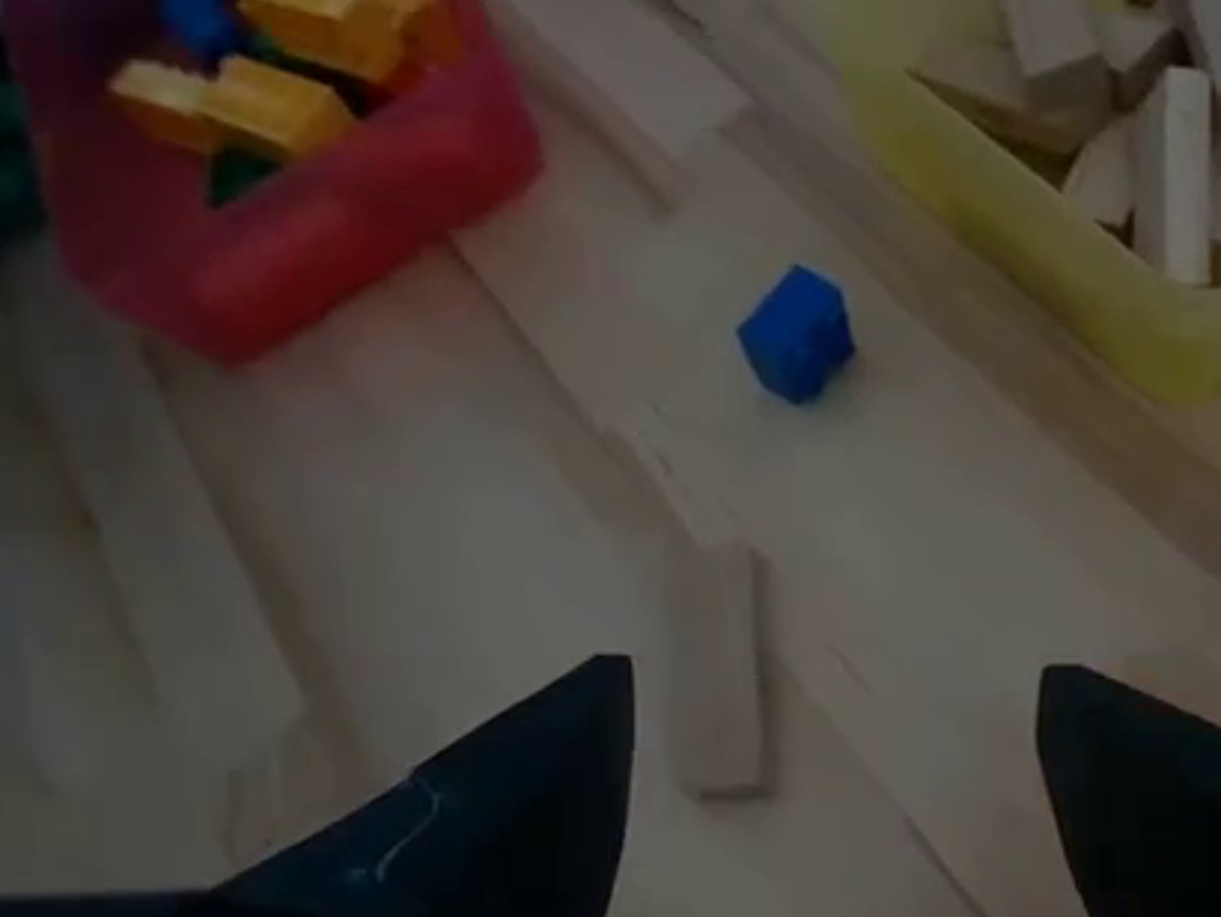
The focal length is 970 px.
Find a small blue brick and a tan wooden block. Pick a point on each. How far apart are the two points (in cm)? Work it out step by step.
Small blue brick: pixel (796, 328), depth ≈ 31.0 cm
Tan wooden block: pixel (725, 671), depth ≈ 29.0 cm
Gap across the image ≈ 10.9 cm
Depth gap = 31.0 − 29.0 = 2.0 cm
Distance = √(gap across the image² + depth gap²) = √(10.9² + 2.0²) = 11.1 cm
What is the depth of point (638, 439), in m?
0.346
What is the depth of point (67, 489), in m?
0.403
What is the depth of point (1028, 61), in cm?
31.9
